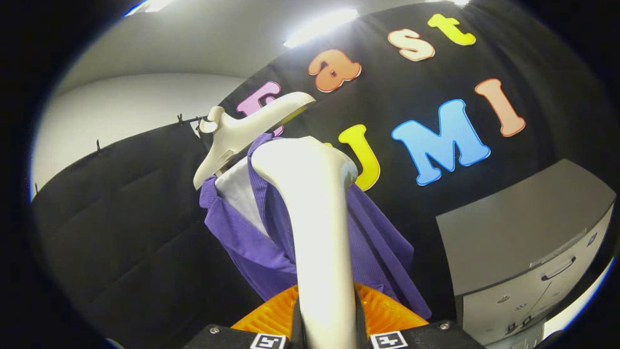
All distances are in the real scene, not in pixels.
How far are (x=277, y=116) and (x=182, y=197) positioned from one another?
0.80m

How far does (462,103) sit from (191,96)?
266.7cm

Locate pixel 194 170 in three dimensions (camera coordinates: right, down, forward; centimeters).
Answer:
(-63.2, -4.2, 100.0)

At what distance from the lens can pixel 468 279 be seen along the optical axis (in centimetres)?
24.7

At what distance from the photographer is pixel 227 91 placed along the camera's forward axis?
2.65 m

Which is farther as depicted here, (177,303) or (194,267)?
(194,267)

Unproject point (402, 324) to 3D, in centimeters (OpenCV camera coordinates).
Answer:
(4.2, 7.9, 6.2)

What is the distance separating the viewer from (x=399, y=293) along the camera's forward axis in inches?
12.16

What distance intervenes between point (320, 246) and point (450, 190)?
878 mm

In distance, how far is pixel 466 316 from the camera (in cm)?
24.3

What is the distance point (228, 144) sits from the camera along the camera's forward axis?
40.5cm

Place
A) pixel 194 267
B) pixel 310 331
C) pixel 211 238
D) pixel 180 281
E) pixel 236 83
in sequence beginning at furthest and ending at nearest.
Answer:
pixel 236 83
pixel 211 238
pixel 194 267
pixel 180 281
pixel 310 331

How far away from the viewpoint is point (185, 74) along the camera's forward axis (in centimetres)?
209.1

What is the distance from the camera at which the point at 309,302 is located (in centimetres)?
8.9

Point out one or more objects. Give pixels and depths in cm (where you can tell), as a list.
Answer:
- garment steamer (320,232): 10.8 cm
- purple garment (371,238): 31.1 cm
- grey cabinet (520,238)
- white hanger (239,134)

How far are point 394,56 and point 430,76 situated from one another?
0.19 metres

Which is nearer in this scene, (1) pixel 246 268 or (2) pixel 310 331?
(2) pixel 310 331

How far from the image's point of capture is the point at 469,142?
26.63 inches
